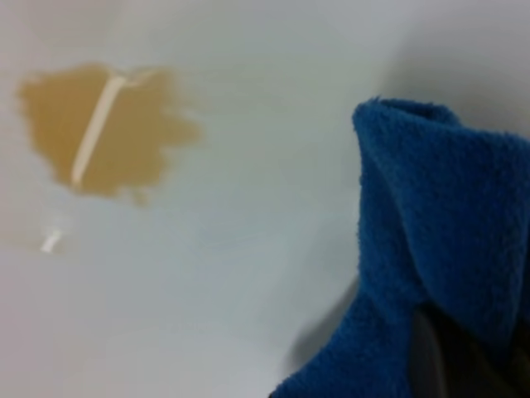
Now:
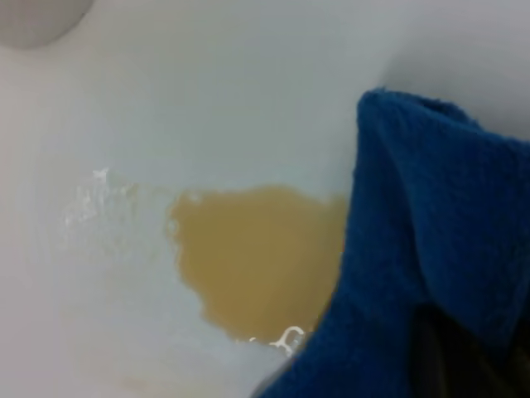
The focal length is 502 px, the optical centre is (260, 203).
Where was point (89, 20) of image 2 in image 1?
out of view
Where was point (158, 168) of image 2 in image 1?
out of view
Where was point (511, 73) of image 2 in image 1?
out of view
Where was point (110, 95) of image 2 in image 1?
out of view
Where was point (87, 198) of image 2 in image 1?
out of view
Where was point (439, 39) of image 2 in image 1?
out of view
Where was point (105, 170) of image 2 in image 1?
out of view
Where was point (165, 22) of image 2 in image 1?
out of view
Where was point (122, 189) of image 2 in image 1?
out of view
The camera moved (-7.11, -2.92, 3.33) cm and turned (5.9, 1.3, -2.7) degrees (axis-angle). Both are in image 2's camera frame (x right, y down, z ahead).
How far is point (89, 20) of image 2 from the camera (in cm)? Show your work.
Match in image 1: out of view, so can't triangulate
Depth by eye: about 16.5 cm
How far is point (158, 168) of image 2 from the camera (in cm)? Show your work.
Match in image 1: out of view, so can't triangulate
Depth by eye: about 15.9 cm
